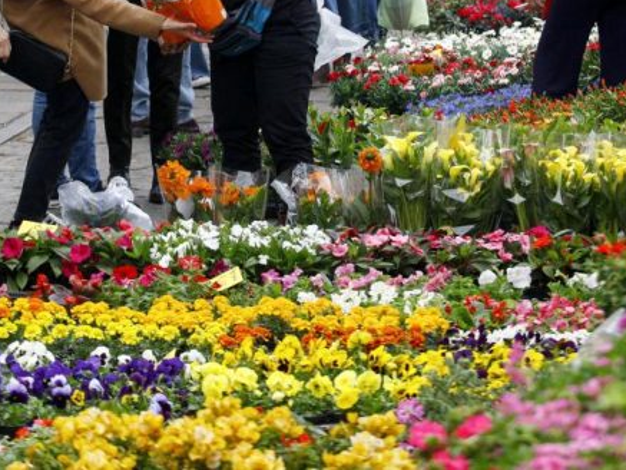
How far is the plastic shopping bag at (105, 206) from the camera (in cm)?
1600.1
